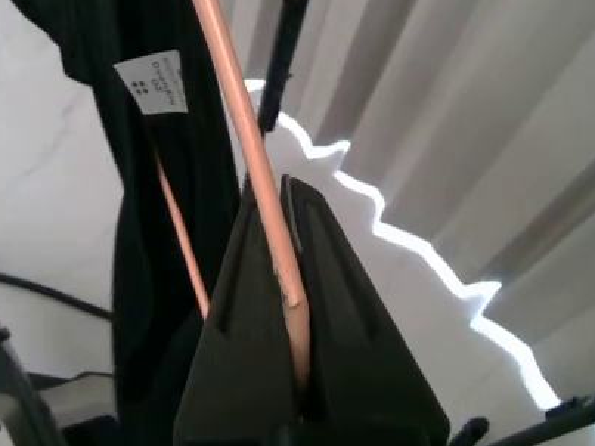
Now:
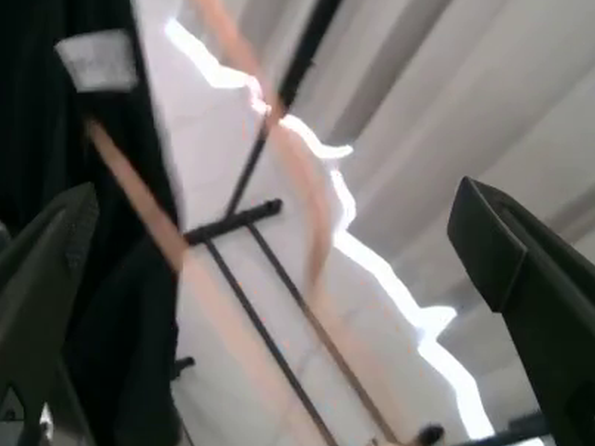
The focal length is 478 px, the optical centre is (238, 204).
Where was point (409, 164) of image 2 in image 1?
[417, 149]
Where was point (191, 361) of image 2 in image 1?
hidden
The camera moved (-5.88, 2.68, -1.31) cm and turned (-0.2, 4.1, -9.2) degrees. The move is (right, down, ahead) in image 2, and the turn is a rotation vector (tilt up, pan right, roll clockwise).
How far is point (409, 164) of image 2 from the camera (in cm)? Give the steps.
In image 1: (417, 149)
Lens distortion: small
Corrected for the turn = (417, 149) rotated by (0.2, -4.1, 9.2) degrees = (386, 175)
Disparity in x = 386 - 409 = -23 px
Pixels from centre = 386 - 238 = 148 px
Depth = (focal length · move right - pixels from centre · move ahead) / disparity = (478 · (-5.88) - 148 · (-1.31)) / (-23) = (-2810.64 - (-193.88)) / (-23) = -2616.76 / (-23) = 113.8 cm
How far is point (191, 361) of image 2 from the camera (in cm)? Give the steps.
In image 1: hidden, so can't triangulate
Depth ≈ 113.9 cm
